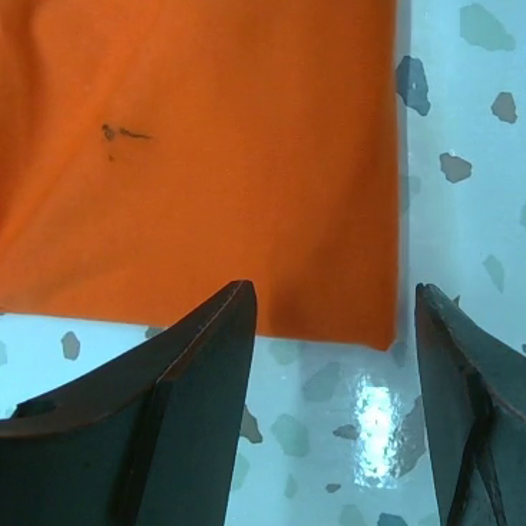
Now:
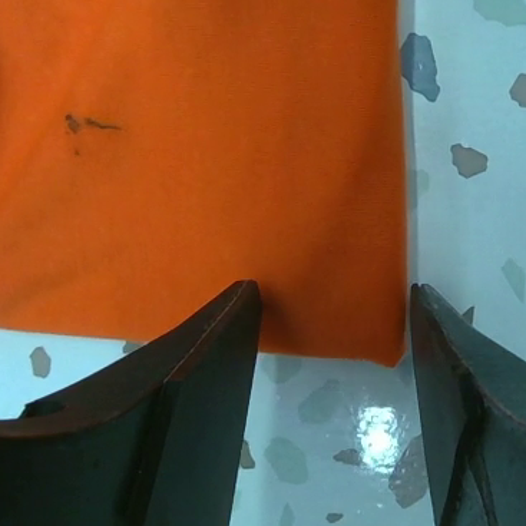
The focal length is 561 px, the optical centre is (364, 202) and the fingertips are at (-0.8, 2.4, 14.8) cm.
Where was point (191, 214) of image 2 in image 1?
[210, 211]
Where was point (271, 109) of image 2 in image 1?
[283, 120]
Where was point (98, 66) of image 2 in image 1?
[132, 80]
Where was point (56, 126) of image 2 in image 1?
[93, 135]
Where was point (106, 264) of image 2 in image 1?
[133, 257]
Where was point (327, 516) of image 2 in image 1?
[326, 486]
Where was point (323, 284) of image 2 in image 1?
[324, 277]
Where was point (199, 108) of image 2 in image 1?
[220, 118]
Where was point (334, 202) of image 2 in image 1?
[336, 203]
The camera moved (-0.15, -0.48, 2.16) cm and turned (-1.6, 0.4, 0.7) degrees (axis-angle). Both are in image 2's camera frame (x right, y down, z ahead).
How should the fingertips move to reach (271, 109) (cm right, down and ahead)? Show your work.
In image 1: (283, 120)
Lens distortion: small
Corrected for the turn = (283, 120) rotated by (1.6, -0.4, -0.7) degrees = (278, 105)
Disparity in x = 278 - 271 = 7 px, too small to triangulate
Depth: about 15.7 cm
Right of the camera = (x - centre x) * depth / focal length = (271 - 364) * 15.7 / 561 = -2.6 cm
Down from the camera = (y - centre y) * depth / focal length = (109 - 202) * 15.7 / 561 = -2.6 cm
Offset = (right, down, depth) - fingertips = (-2.6, -2.6, 15.7) - (-0.8, 2.4, 14.8) = (-1.8, -5.0, 0.9) cm
Would closing now pinch that exact spot? no
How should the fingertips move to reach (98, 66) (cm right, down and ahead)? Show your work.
In image 1: (132, 80)
Lens distortion: small, but the shift is too small to rely on once the turn is undone
Depth: about 16.0 cm
Right of the camera = (x - centre x) * depth / focal length = (98 - 364) * 16.0 / 561 = -7.6 cm
Down from the camera = (y - centre y) * depth / focal length = (66 - 202) * 16.0 / 561 = -3.9 cm
Offset = (right, down, depth) - fingertips = (-7.6, -3.9, 16.0) - (-0.8, 2.4, 14.8) = (-6.8, -6.3, 1.2) cm
Would closing now pinch that exact spot? no
